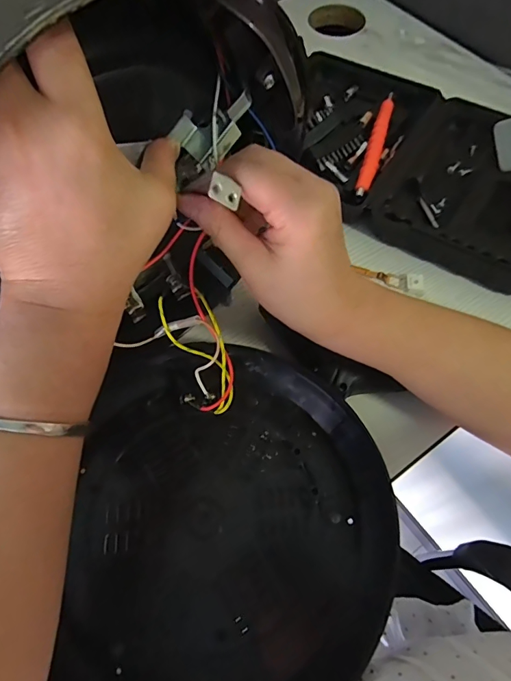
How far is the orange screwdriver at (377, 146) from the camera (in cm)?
44.8
